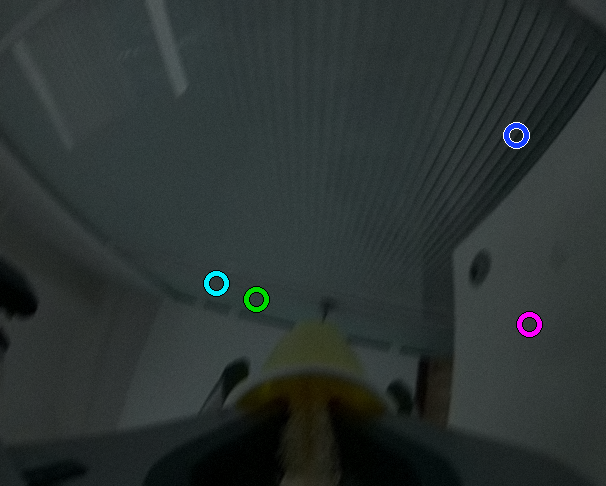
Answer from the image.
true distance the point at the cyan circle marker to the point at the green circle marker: 239 mm.
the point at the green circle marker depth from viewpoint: 1319 mm.
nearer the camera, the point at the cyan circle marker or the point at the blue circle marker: The point at the blue circle marker.
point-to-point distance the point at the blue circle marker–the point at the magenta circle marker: 299 mm.
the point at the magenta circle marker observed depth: 228 mm.
